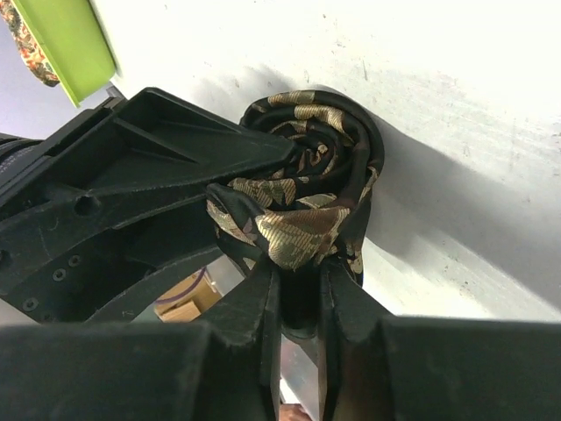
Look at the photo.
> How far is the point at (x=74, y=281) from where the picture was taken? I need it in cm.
17.5
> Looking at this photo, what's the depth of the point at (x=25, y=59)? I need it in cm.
52.6
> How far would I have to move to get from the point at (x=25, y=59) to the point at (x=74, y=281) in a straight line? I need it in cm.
48.8
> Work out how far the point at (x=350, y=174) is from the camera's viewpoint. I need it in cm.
13.9
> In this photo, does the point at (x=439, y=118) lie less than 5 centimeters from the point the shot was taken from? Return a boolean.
false
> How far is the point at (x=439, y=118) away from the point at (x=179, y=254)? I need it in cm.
12.7
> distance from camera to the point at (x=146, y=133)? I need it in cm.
16.6
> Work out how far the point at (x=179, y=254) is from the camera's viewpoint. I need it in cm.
18.1
